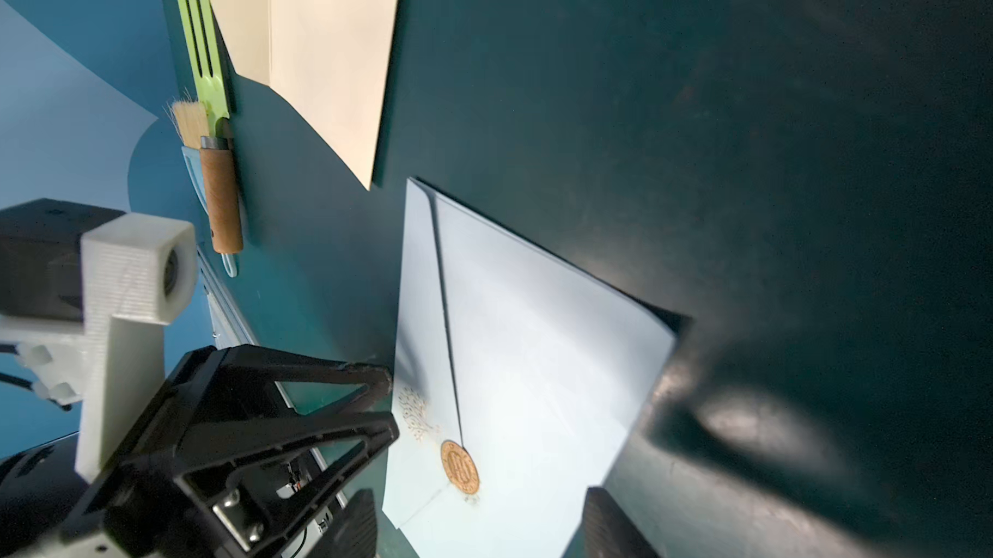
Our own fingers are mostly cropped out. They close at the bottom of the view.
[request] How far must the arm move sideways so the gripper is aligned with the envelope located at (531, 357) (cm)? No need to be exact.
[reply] right by 2 centimeters
